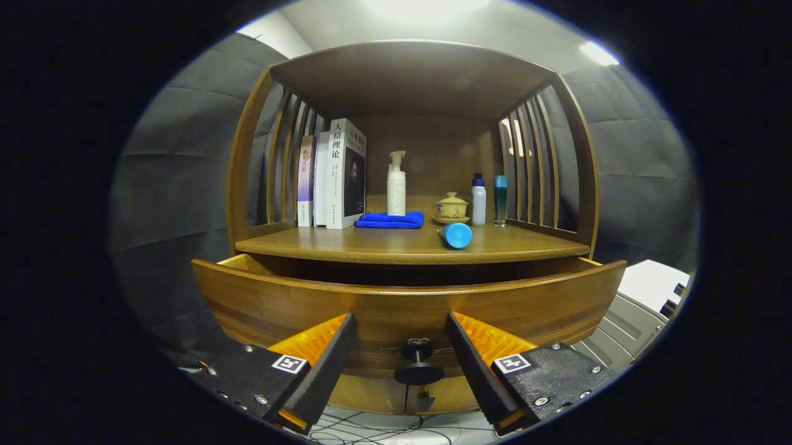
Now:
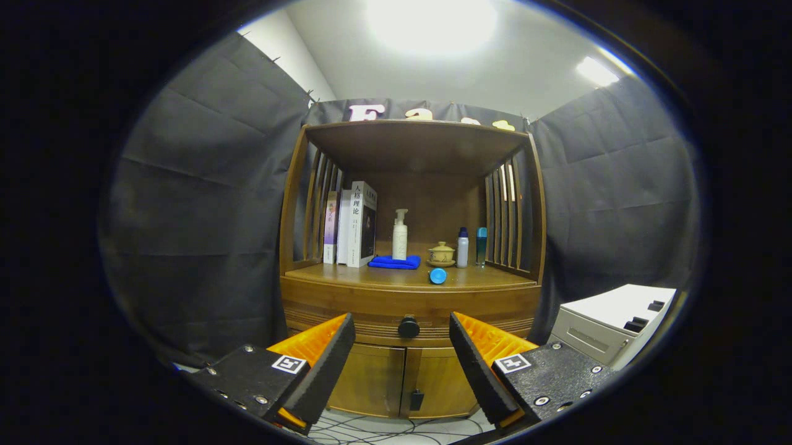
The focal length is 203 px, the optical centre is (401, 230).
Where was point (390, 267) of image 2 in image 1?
[385, 227]
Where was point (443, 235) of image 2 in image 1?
[450, 187]
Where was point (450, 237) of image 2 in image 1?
[459, 188]
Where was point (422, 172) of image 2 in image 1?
[422, 114]
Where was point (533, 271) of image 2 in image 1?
[579, 231]
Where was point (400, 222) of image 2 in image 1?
[395, 168]
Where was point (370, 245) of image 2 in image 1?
[359, 200]
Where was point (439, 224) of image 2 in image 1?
[443, 175]
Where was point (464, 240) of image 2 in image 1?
[480, 189]
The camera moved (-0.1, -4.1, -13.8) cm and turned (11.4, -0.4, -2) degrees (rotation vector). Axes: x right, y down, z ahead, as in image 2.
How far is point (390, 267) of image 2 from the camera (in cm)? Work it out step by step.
Same point in image 1: (385, 227)
Lens distortion: small
Without the rotation = (385, 227) rotated by (-11.4, 0.4, 2) degrees = (386, 267)
Parallax in x = 386 - 390 = -4 px, too small to triangulate
Estimated depth ≈ 52.7 cm
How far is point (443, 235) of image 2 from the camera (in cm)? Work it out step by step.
Same point in image 1: (450, 187)
Lens distortion: too large to triangulate
Estimated depth ≈ 69.5 cm
